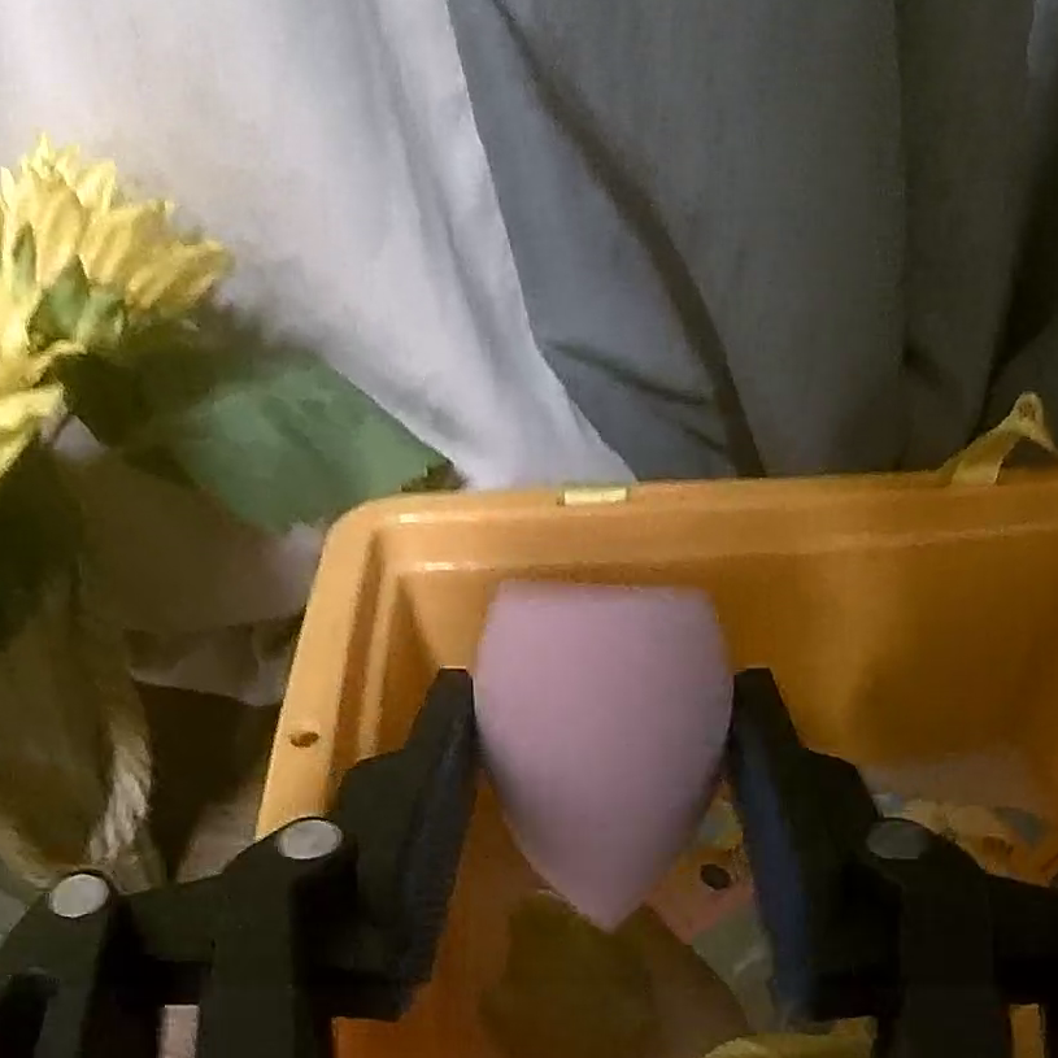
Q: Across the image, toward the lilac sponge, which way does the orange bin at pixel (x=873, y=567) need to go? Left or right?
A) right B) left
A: B)
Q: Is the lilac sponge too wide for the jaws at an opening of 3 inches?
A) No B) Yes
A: A)
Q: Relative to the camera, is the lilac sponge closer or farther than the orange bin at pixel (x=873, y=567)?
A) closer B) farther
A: A)
